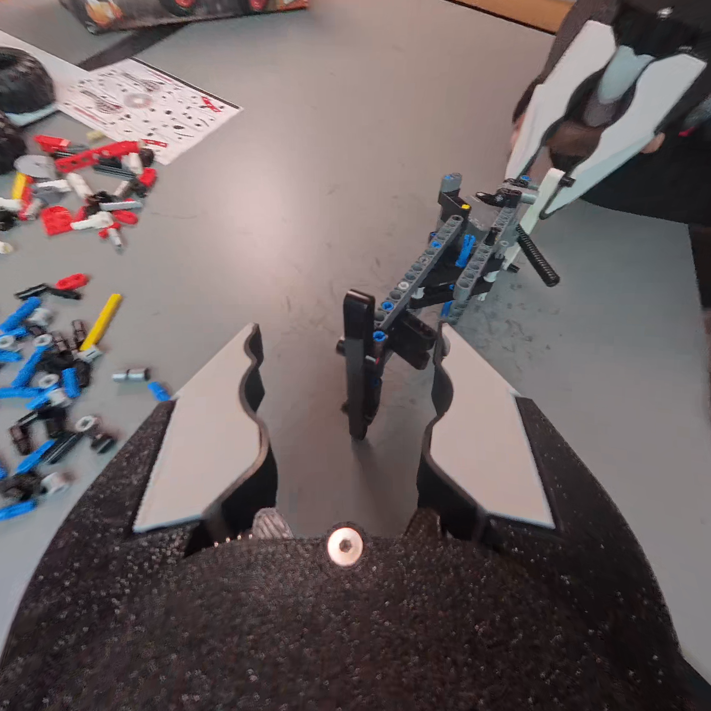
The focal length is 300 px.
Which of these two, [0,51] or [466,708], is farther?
[0,51]

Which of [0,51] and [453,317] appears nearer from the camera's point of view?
[453,317]

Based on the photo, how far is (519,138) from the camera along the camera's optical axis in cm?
19.5

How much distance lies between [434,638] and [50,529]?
0.600 ft

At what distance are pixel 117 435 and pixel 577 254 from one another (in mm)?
358

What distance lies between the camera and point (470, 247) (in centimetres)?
16.2

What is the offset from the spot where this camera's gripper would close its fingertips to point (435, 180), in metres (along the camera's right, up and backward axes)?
(0.075, 0.149, -0.127)

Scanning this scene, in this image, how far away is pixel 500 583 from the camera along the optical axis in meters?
0.047

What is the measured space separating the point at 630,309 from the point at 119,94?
484mm

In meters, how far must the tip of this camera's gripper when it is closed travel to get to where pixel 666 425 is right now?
0.221

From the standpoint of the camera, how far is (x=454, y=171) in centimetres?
28.9

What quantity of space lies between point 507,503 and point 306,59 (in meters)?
0.477

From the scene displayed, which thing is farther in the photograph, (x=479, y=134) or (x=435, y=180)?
(x=479, y=134)

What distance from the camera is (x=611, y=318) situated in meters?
0.233

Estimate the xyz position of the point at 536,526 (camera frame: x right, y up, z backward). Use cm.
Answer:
(3.6, -3.4, -5.9)

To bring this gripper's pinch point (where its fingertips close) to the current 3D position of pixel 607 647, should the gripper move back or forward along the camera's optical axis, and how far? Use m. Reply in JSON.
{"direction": "back", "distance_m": 0.109}

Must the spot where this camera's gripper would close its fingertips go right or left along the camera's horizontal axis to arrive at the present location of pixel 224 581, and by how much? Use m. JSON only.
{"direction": "left", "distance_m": 0.021}

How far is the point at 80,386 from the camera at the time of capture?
16.2 cm

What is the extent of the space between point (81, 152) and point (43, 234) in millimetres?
79

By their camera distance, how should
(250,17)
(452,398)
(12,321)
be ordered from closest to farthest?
1. (452,398)
2. (12,321)
3. (250,17)

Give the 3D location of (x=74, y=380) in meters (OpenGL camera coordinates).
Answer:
(-0.153, -0.013, -0.163)

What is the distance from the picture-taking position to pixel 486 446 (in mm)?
75

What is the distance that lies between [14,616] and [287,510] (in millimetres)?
107

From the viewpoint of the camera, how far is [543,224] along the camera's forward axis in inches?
10.65

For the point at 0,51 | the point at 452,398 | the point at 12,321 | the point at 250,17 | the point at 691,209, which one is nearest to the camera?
the point at 452,398

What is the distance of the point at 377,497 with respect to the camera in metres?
0.160

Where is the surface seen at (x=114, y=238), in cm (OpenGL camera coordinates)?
(-16.6, 8.0, -20.5)
